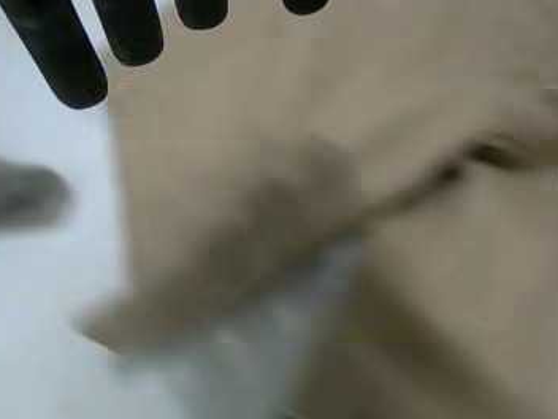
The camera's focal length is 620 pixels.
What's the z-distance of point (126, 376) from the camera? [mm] 274
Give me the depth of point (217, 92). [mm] 377
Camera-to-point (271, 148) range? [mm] 325
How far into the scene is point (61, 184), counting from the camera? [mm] 364
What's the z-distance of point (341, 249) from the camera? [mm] 276
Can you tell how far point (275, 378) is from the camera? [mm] 251
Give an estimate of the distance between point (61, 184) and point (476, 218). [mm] 234
